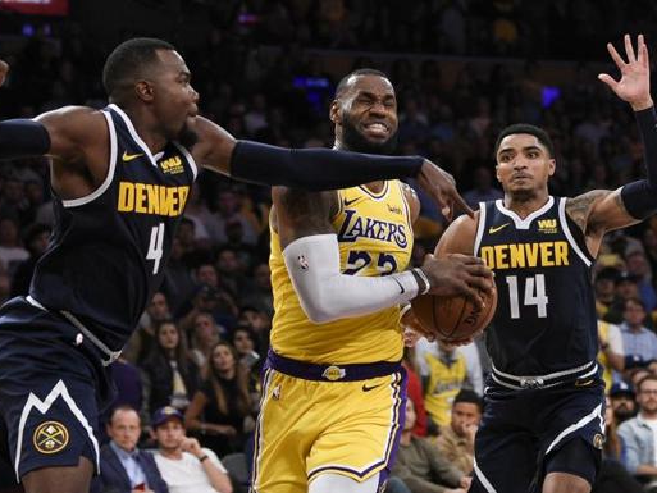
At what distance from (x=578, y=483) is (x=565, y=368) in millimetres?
574

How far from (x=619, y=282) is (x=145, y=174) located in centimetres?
885

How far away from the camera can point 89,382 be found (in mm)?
4545

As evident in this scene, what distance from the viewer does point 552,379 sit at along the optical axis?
6.34 m

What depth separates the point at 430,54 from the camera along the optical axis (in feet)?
61.4

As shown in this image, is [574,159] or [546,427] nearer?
[546,427]

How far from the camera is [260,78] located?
52.7ft

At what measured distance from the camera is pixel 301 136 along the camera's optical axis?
50.0ft

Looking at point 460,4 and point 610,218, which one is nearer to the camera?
point 610,218

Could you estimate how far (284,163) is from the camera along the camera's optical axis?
4761 millimetres

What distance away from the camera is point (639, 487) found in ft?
32.5

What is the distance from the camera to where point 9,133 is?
13.8ft

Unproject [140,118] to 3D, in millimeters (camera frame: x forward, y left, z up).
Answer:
(4652, 646, 439)

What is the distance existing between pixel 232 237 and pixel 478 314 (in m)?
7.59

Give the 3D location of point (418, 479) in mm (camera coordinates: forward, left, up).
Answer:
(9802, -647, -1683)

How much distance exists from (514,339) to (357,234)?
1456mm

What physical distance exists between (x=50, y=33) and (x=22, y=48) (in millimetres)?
376

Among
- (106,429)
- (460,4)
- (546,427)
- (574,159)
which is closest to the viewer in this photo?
(546,427)

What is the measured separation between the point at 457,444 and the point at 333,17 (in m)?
8.96

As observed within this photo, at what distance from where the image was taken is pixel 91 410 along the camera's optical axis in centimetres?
449

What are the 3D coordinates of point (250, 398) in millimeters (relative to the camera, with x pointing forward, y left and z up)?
(10285, 592, -1156)

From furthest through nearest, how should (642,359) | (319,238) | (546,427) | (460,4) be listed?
(460,4) > (642,359) > (546,427) > (319,238)
